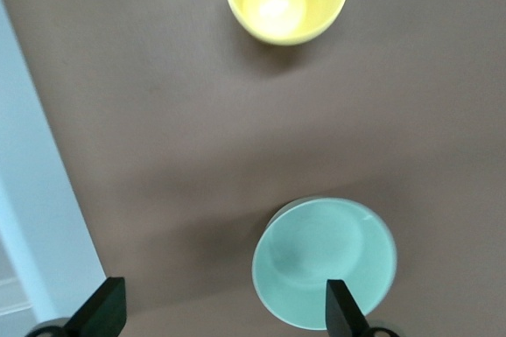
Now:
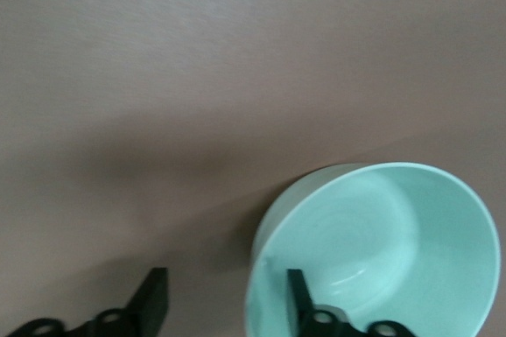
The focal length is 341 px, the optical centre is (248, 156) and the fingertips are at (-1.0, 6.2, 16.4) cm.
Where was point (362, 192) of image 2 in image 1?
[327, 212]
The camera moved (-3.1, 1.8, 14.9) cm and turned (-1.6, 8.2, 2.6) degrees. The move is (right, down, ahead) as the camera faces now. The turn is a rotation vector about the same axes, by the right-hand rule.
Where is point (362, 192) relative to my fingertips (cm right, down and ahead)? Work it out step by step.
In image 1: (327, 212)
Lens distortion: small
Without the rotation = (327, 212) rotated by (1.6, -8.2, -2.6) degrees = (279, 199)
Disparity in x = 279 - 362 = -83 px
Pixels from centre = 279 - 248 = 31 px
Depth = (focal length · move right - pixels from centre · move ahead) / disparity = (341 · (-3.1) - 31 · 14.9) / (-83) = (-1057.1 - 461.9) / (-83) = -1519 / (-83) = 18.3 cm
Right of the camera = (x - centre x) · depth / focal length = (362 - 248) · 18.3 / 341 = 6.1 cm
Down from the camera = (y - centre y) · depth / focal length = (192 - 156) · 18.3 / 341 = 1.9 cm
From the fingertips = (right, down, depth) - fingertips = (6.1, 1.9, 18.3) - (-1.0, 6.2, 16.4) = (7.1, -4.3, 1.9) cm
Between the fingers? no
